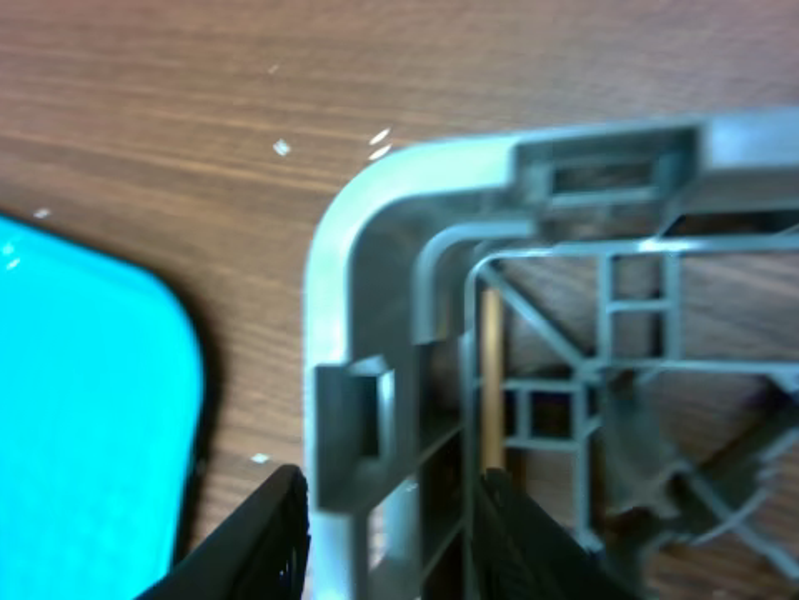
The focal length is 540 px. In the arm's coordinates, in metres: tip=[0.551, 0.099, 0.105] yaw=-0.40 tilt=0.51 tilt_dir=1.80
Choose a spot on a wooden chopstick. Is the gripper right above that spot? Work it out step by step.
Wooden chopstick: pixel (490, 375)
Going straight down, the gripper lands at: (479, 392)
Offset right in the image ≈ 0.004 m
Offset up in the image ≈ 0.006 m
Image right, in the arm's axes = (cos(yaw), sin(yaw)) = (cos(-0.40), sin(-0.40)) = (0.921, -0.389)
Image up, in the arm's axes = (-sin(yaw), cos(yaw)) = (0.389, 0.921)
Move = offset right × image right + offset up × image up = 0.004 × (0.921, -0.389) + 0.006 × (0.389, 0.921) = (0.006, 0.004) m
New position = tip + move = (0.551, 0.099) + (0.006, 0.004) = (0.557, 0.103) m
Length of the move = √(0.006² + 0.004²) = 0.007 m
Lined up (within 0.02 m)? 0.007 < 0.02, so yes
